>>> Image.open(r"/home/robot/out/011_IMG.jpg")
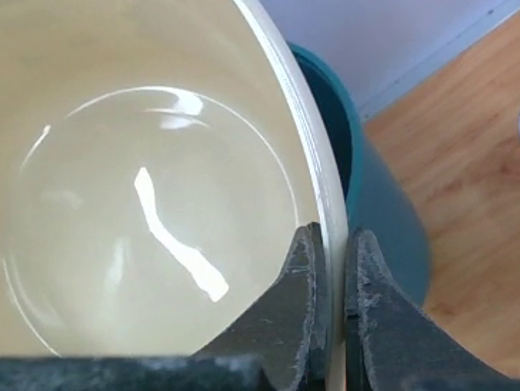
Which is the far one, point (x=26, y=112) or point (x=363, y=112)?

point (x=363, y=112)

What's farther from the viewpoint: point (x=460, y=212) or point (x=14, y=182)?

point (x=460, y=212)

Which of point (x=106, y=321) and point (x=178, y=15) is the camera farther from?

point (x=106, y=321)

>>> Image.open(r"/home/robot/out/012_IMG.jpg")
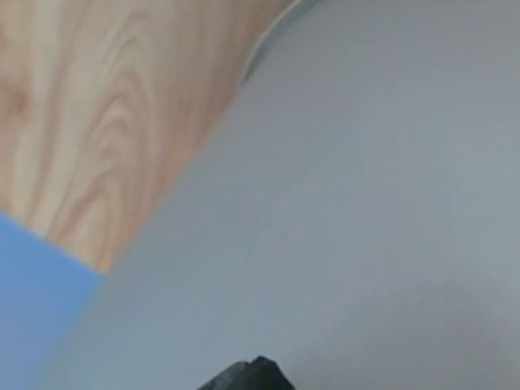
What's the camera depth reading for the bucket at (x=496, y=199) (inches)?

7.2

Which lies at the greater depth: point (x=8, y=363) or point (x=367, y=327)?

point (x=8, y=363)

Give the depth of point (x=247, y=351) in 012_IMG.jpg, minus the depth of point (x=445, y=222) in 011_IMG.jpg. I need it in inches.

-18.4

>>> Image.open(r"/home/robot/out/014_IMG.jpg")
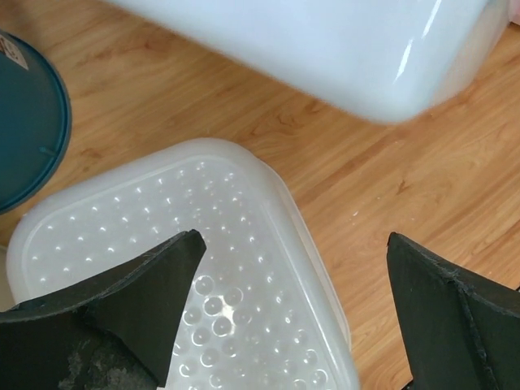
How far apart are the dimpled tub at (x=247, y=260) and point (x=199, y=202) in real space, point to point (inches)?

2.5

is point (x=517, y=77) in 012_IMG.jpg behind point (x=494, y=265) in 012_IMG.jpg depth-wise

Yes.

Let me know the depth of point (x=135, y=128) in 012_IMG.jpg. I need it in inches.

16.6

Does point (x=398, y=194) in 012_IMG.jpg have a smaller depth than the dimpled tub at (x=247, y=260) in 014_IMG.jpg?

Yes.

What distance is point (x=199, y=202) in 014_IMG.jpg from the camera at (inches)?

11.8

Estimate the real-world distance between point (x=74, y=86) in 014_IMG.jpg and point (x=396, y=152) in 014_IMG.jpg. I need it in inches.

16.8

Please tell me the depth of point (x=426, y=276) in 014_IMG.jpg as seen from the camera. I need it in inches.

4.0

